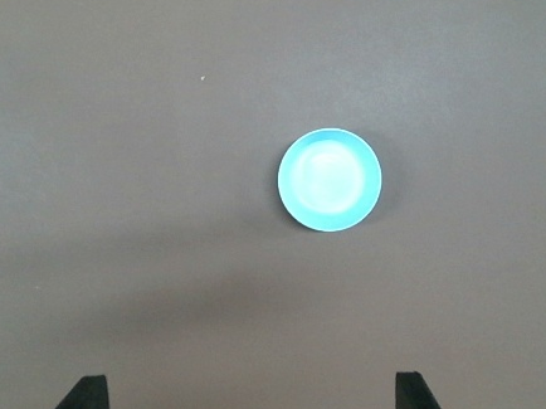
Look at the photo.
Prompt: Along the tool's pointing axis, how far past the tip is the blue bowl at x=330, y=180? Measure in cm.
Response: Approximately 43.5 cm

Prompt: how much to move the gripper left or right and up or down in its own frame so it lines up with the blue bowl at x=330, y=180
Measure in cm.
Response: Right 7.0 cm, then up 3.9 cm

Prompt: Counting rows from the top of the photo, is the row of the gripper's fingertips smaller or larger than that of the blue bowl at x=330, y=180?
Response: Larger

